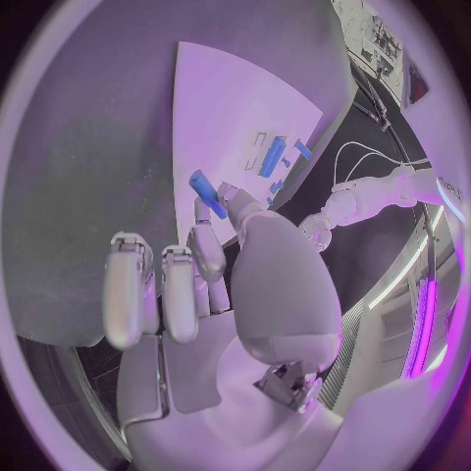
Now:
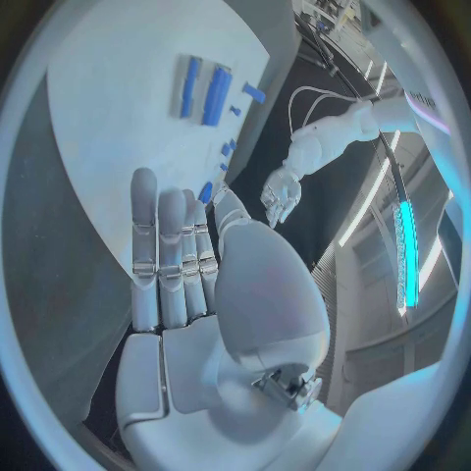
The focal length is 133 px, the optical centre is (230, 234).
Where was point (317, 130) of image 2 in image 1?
[356, 187]
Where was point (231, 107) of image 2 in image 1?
[282, 158]
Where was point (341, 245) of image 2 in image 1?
[370, 308]
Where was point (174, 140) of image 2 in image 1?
[237, 181]
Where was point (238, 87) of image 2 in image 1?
[291, 144]
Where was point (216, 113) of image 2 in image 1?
[270, 168]
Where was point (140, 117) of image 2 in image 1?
[221, 166]
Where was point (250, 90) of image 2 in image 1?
[300, 146]
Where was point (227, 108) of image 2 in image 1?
[279, 161]
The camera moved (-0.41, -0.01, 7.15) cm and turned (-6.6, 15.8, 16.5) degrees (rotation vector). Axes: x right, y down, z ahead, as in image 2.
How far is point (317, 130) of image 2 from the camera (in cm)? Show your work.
Match in image 1: (356, 187)
Lens distortion: too large to triangulate
Estimated depth ~ 29.5 cm
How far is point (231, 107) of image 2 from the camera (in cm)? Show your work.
Match in image 1: (282, 158)
Lens distortion: too large to triangulate
Estimated depth ~ 20.5 cm
